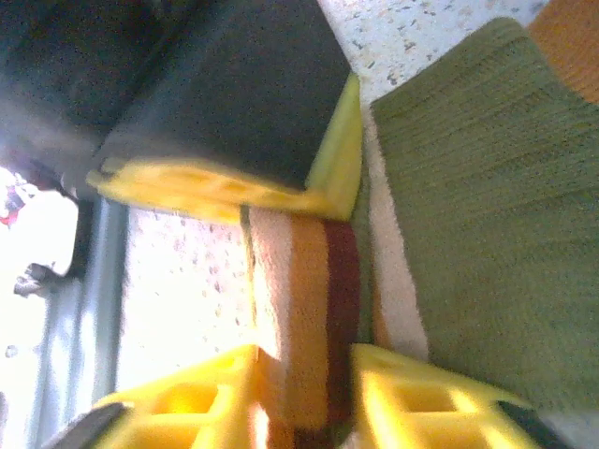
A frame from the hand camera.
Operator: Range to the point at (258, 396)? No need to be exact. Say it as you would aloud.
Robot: Three inches.
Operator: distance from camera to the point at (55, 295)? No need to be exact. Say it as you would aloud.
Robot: Eight inches.
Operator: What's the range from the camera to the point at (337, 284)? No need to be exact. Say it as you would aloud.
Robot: Four inches.
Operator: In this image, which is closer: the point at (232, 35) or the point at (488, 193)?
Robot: The point at (232, 35).
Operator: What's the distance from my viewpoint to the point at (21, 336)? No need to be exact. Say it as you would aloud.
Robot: Nine inches.
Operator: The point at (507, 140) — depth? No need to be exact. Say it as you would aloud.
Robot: Four inches.
